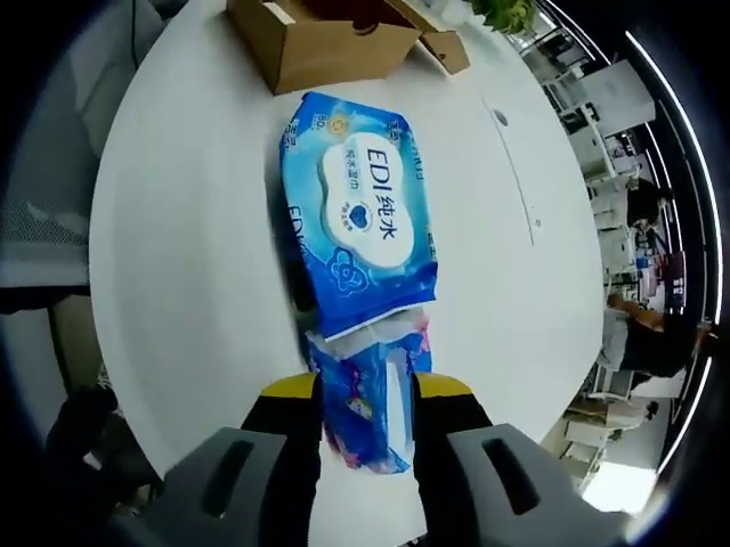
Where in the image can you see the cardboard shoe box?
[314,40]

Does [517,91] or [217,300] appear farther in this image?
[517,91]

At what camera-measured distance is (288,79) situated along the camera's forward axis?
168 millimetres

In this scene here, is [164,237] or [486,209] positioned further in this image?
[486,209]

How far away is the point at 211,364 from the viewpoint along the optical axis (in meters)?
0.15

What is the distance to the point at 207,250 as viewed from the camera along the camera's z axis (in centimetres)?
15.8

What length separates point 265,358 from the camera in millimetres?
168

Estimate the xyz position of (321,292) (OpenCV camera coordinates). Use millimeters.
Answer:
(-28, 14, 148)

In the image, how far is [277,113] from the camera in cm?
18.7

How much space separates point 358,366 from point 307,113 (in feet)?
0.61

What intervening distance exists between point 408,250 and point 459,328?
0.12m

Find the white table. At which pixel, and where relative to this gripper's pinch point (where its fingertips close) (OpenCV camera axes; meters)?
(183, 262), offset (-0.155, -0.060, 0.022)

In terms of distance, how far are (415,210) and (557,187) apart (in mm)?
472

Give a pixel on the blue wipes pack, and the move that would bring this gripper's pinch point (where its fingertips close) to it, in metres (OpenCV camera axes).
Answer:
(363, 222), offset (-0.013, -0.088, 0.039)

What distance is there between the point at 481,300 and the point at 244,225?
25.8 centimetres

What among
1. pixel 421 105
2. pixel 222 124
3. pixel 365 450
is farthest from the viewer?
pixel 421 105

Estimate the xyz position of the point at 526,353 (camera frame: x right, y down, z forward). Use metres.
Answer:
(0.246, 0.130, 0.294)

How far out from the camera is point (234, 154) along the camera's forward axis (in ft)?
0.56

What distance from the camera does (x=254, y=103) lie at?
17.8 cm

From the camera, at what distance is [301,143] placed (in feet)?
0.52
